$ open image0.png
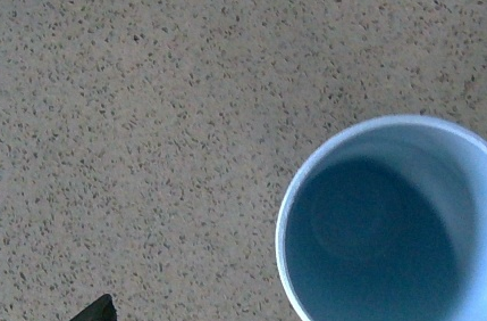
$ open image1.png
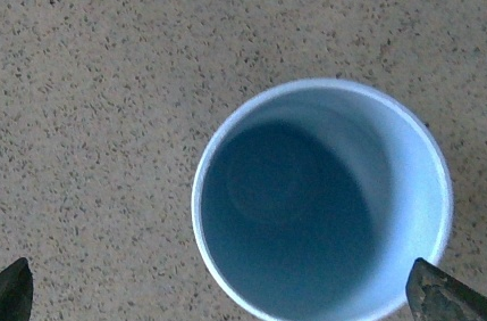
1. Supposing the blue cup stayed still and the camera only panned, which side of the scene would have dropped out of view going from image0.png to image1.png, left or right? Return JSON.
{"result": "left"}
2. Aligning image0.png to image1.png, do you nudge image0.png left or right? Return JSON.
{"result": "left"}
